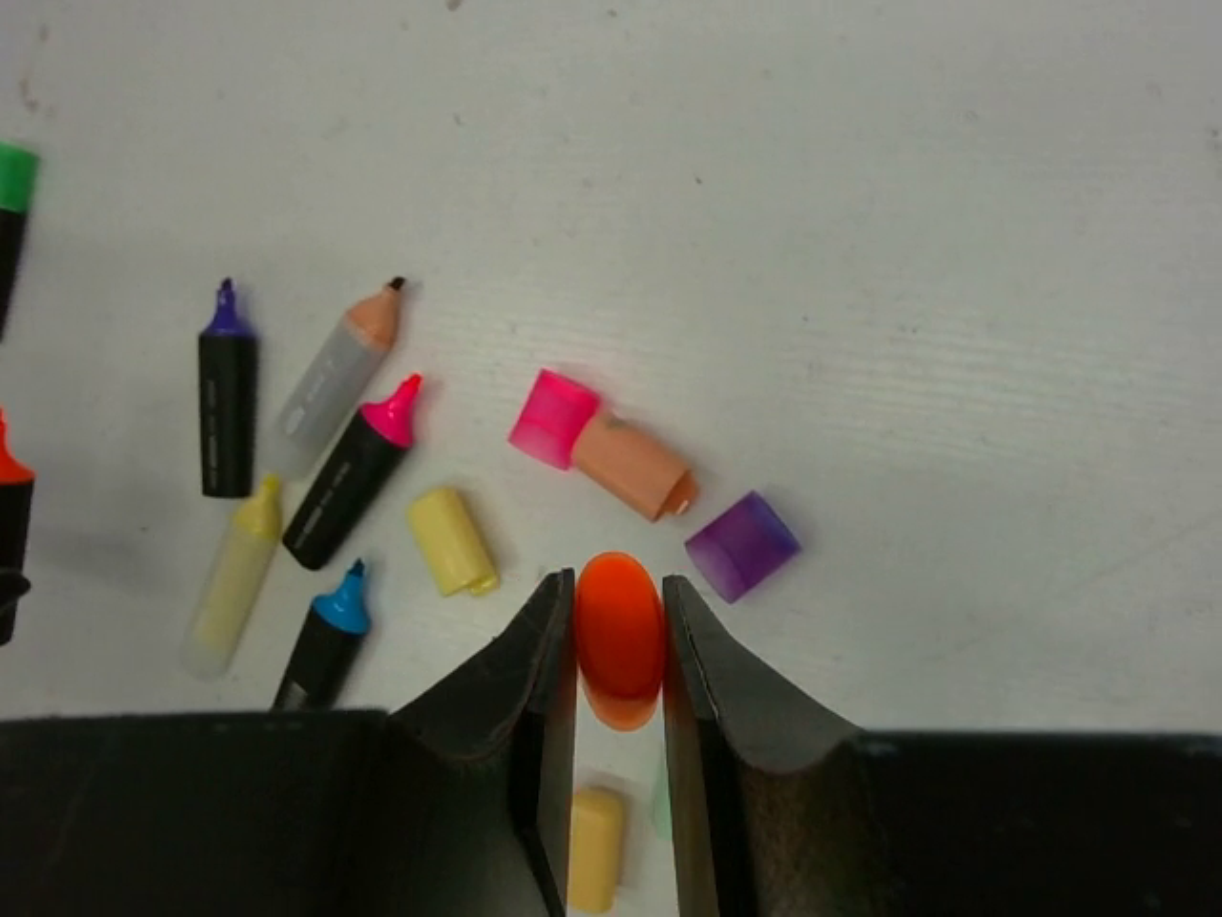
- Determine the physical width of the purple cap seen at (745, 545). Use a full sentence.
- Edge to edge, the purple cap seen at (745, 545) spans 3.1 centimetres.
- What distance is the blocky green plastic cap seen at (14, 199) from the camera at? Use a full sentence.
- In camera coordinates, the blocky green plastic cap seen at (14, 199) has a depth of 38.8 centimetres.
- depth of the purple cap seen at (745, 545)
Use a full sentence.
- In camera coordinates, the purple cap seen at (745, 545) has a depth of 25.0 centimetres.
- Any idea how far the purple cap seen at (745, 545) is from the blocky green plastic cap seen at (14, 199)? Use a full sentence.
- The distance from the purple cap seen at (745, 545) to the blocky green plastic cap seen at (14, 199) is 42.0 centimetres.
